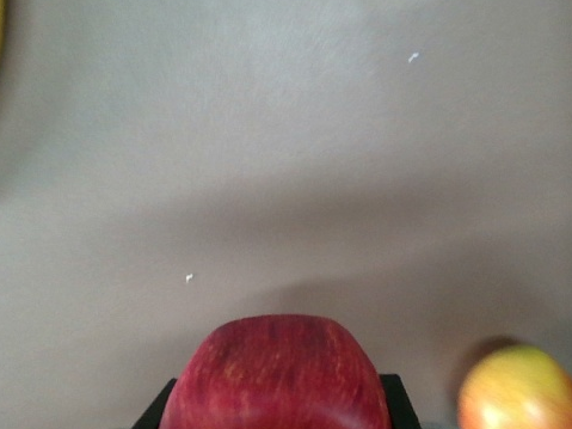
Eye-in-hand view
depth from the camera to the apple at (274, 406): 11.2 centimetres
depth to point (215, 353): 13.4 centimetres
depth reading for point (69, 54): 20.7 centimetres
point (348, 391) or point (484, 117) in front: point (348, 391)
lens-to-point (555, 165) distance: 20.8 centimetres
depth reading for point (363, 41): 20.0 centimetres
